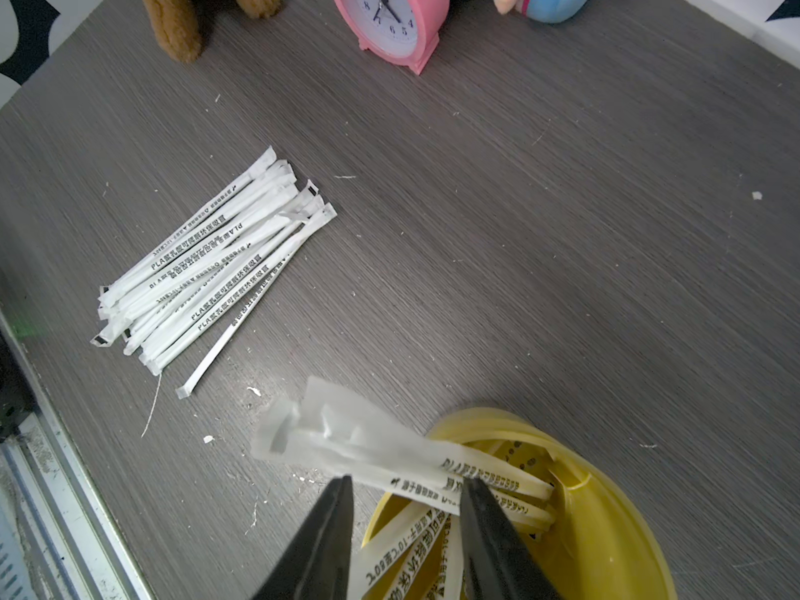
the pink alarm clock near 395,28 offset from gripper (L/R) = 1.8 cm left
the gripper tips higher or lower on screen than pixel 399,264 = lower
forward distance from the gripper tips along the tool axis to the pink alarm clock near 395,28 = 31.8 cm
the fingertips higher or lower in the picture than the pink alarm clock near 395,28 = lower
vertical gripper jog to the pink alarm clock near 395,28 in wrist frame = 16.0 cm up
